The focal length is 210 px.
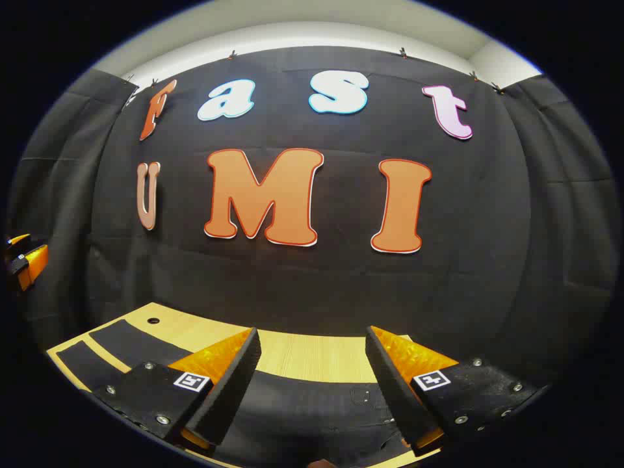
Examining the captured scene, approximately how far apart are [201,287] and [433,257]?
2.643ft

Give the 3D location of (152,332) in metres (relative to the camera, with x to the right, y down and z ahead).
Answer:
(-0.571, 0.395, 0.503)

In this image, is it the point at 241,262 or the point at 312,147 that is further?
the point at 241,262

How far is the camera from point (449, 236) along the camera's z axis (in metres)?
0.577

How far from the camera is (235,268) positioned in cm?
63.0

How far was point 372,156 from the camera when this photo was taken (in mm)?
543

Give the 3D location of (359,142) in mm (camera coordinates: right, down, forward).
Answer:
(137, -297, 537)

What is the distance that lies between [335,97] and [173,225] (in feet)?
2.352

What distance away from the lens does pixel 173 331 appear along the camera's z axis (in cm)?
55.4

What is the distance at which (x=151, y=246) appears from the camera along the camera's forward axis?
643 mm

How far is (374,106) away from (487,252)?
27.41 inches

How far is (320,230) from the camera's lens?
0.591 metres

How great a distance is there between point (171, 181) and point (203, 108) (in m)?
0.313

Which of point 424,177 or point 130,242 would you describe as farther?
point 130,242

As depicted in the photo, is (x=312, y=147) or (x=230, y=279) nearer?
(x=312, y=147)

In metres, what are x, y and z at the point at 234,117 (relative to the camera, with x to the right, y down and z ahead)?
(-0.241, -0.417, 0.529)

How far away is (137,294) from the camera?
673 millimetres

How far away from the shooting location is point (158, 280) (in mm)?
676

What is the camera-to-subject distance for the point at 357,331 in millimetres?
671

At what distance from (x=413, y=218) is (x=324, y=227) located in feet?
0.885

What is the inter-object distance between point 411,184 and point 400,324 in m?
0.554
